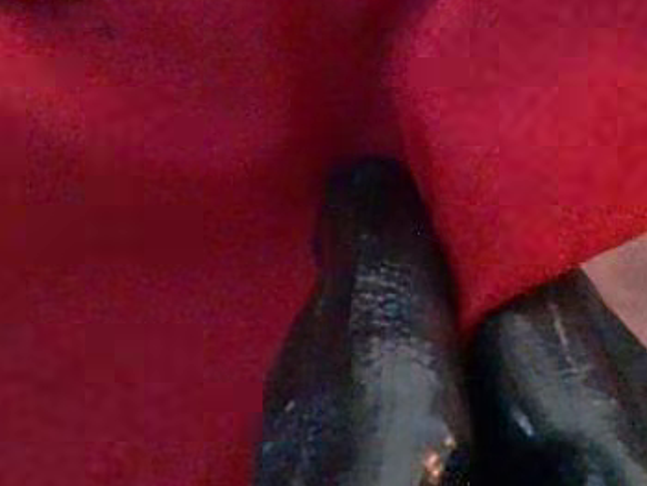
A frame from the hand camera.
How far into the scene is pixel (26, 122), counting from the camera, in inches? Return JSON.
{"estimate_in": 3.4}

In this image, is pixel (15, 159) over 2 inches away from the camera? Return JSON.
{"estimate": true}

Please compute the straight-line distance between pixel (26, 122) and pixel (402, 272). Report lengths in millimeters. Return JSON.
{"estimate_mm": 49}

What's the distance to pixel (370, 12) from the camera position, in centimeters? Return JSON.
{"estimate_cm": 7.6}

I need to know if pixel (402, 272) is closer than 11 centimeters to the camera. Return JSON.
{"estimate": true}

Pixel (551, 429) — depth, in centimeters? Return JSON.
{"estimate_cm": 5.7}

